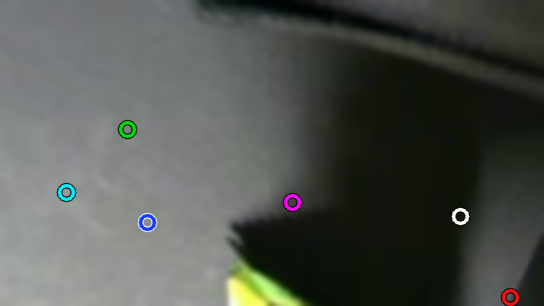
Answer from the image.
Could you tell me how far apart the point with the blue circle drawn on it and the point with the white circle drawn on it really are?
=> 66 mm
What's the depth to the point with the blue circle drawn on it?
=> 136 mm
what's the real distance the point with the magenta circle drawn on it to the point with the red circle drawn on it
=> 54 mm
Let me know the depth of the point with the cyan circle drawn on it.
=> 134 mm
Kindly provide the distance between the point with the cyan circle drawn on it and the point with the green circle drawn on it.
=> 19 mm
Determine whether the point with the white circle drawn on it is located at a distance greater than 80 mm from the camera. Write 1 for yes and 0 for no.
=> 1
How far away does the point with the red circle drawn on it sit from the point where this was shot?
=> 142 mm
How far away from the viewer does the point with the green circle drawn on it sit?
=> 132 mm
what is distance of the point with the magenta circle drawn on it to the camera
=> 136 mm
